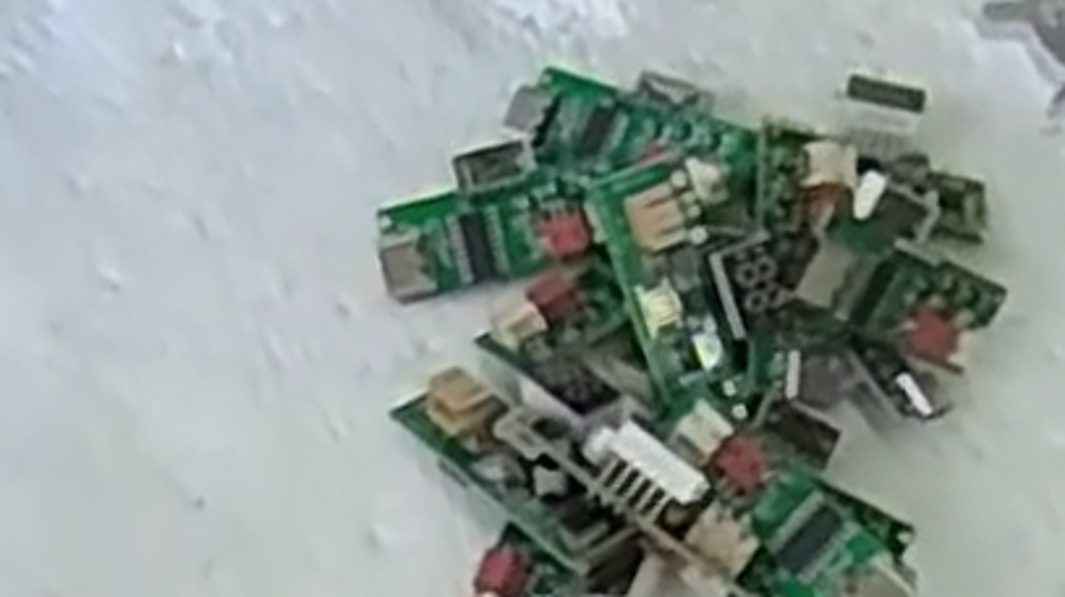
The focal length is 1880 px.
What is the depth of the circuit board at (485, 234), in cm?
27.6
